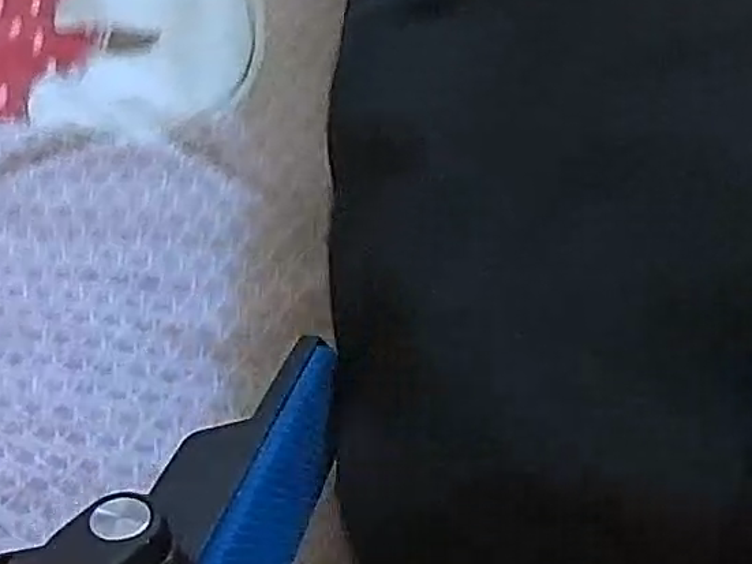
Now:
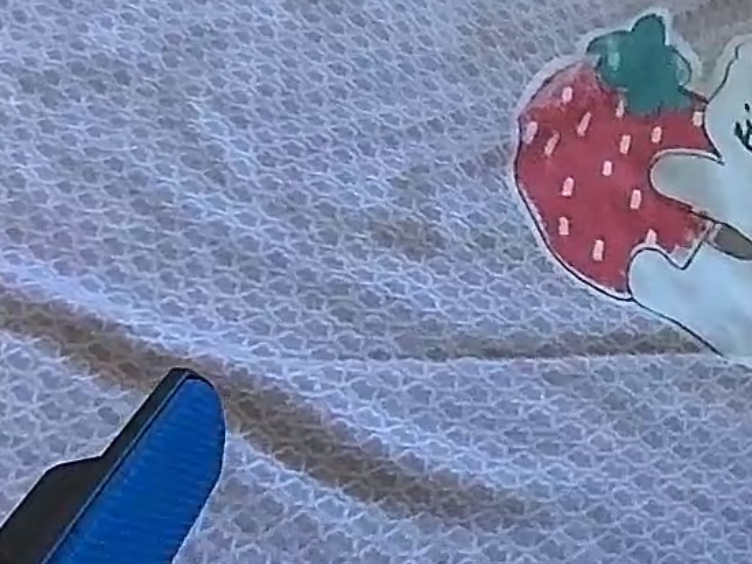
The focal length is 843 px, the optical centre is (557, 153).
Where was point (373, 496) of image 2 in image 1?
out of view
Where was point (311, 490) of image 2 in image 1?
out of view
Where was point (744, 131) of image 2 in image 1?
out of view
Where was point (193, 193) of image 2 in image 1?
out of view
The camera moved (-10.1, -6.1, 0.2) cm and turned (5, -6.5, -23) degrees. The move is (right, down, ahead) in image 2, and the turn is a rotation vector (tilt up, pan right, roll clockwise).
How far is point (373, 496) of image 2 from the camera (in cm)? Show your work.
Same point in image 1: out of view, so can't triangulate
Depth by eye ≈ 12.5 cm
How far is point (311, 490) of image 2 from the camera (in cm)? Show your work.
Same point in image 1: out of view, so can't triangulate
Depth by eye ≈ 12.1 cm
